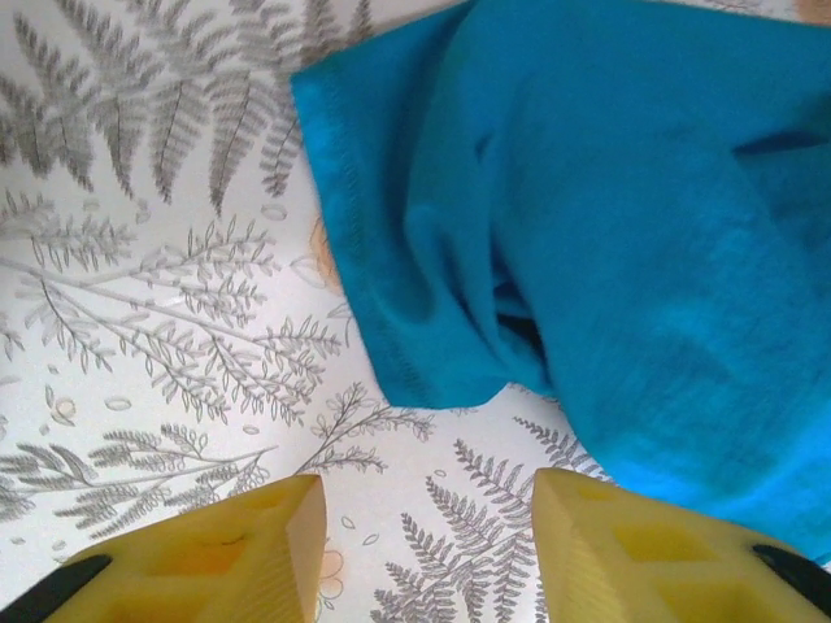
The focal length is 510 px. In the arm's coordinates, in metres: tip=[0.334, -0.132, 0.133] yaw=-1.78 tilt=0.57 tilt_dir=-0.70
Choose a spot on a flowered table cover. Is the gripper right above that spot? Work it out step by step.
Flowered table cover: pixel (186, 366)
Going straight down, the gripper lands at: (346, 410)
Offset right in the picture ≈ -0.059 m
Offset up in the picture ≈ 0.020 m
Picture right, in the arm's axes = (cos(yaw), sin(yaw)) = (cos(-1.78), sin(-1.78)) = (-0.208, -0.978)
Picture up, in the arm's axes = (-sin(yaw), cos(yaw)) = (0.978, -0.208)
Move = offset right × picture right + offset up × picture up = -0.059 × (-0.208, -0.978) + 0.020 × (0.978, -0.208) = (0.032, 0.054) m
Goal = tip + move = (0.334, -0.132) + (0.032, 0.054) = (0.366, -0.078) m
Length of the move = √(0.032² + 0.054²) = 0.063 m
Lined up (within 0.02 m)? 0.063 ≥ 0.02, so no
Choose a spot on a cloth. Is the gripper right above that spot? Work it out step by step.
Cloth: pixel (575, 191)
Going straight down, the gripper lands at: (346, 410)
Offset right in the picture ≈ 0.089 m
Offset up in the picture ≈ 0.086 m
Picture right, in the arm's axes = (cos(yaw), sin(yaw)) = (cos(-1.78), sin(-1.78)) = (-0.208, -0.978)
Picture up, in the arm's axes = (-sin(yaw), cos(yaw)) = (0.978, -0.208)
Move = offset right × picture right + offset up × picture up = 0.089 × (-0.208, -0.978) + 0.086 × (0.978, -0.208) = (0.066, -0.105) m
Goal = tip + move = (0.334, -0.132) + (0.066, -0.105) = (0.400, -0.237) m
Length of the move = √(0.066² + (-0.105)²) = 0.124 m
Lined up (within 0.02 m)? 0.124 ≥ 0.02, so no
